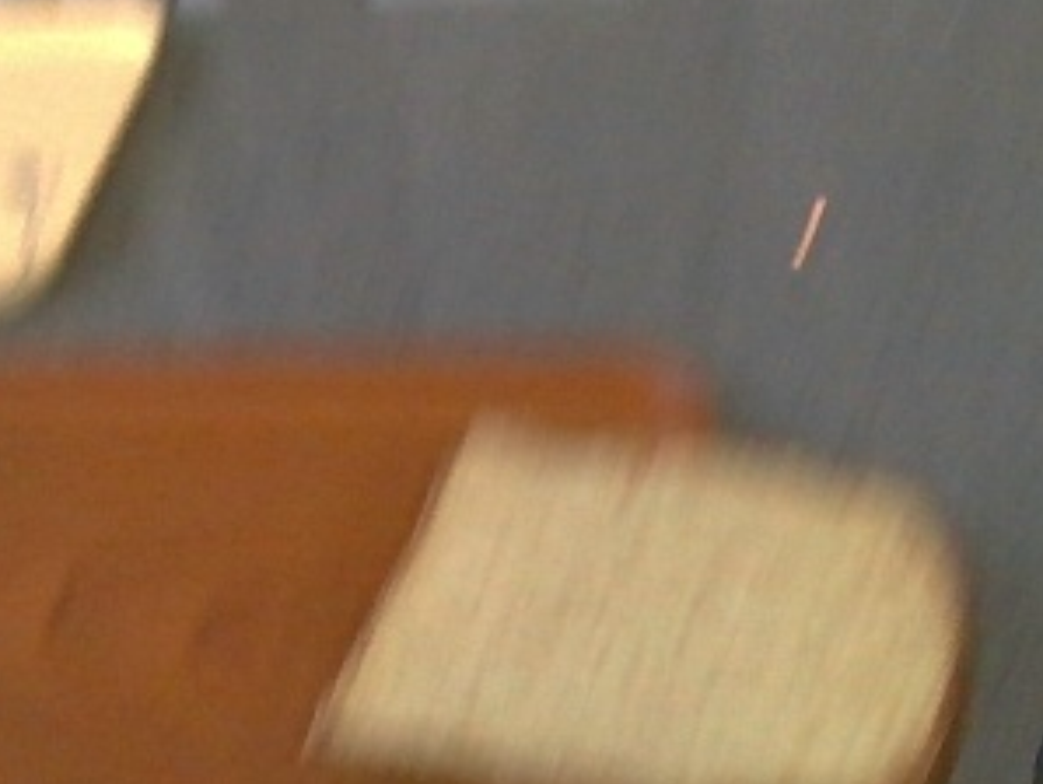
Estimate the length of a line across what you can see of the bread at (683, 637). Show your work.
True size ≈ 13.3 cm
Edges: (400, 568), (957, 705)
Size in pixels = √((957 - 400)² + (705 - 568)²) = 574 px
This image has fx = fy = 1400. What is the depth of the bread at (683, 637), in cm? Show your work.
Depth = focal length × true size / size in pixels = 1400 × 13.3 / 574 = 32.4 cm
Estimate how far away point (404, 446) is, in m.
0.413
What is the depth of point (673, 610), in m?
0.331
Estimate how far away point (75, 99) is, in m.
0.575
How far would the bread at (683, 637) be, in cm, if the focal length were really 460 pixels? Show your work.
Depth = focal length × true size / size in pixels = 460 × 13.3 / 574 = 10.7 cm
